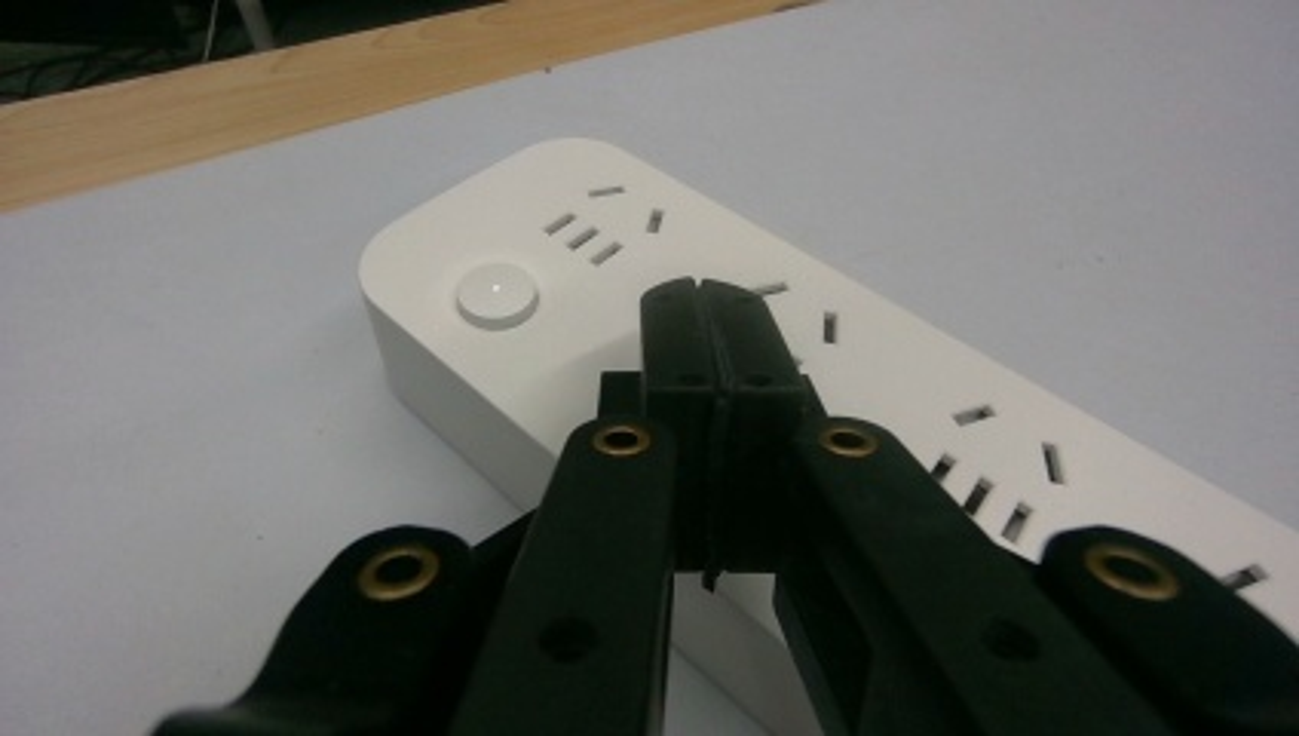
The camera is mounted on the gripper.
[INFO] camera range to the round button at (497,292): 120 mm
